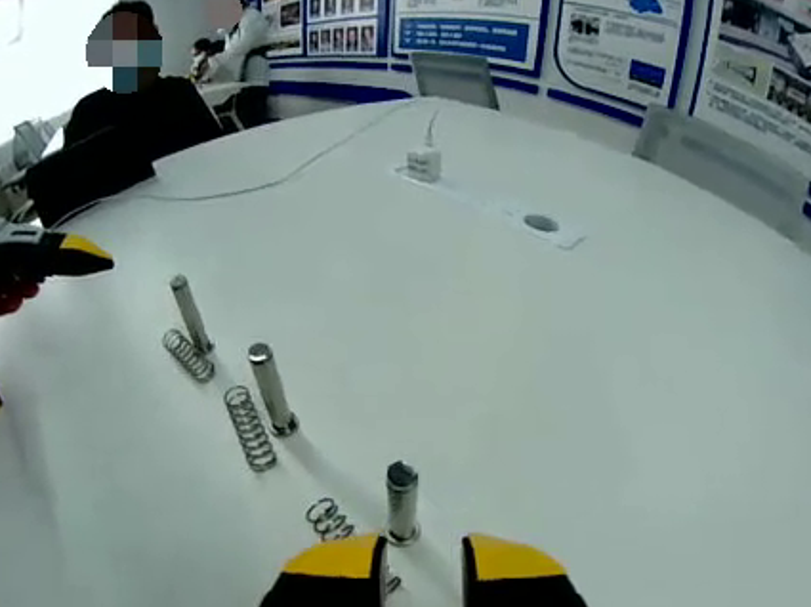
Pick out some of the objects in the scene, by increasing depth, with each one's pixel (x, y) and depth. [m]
metal pin: [401, 481], 0.129 m
metal pin: [260, 357], 0.168 m
metal spring: [325, 518], 0.173 m
metal spring: [258, 451], 0.194 m
metal pin: [182, 293], 0.208 m
metal spring: [187, 355], 0.235 m
white power adapter: [424, 161], 0.450 m
gray chair: [466, 79], 1.401 m

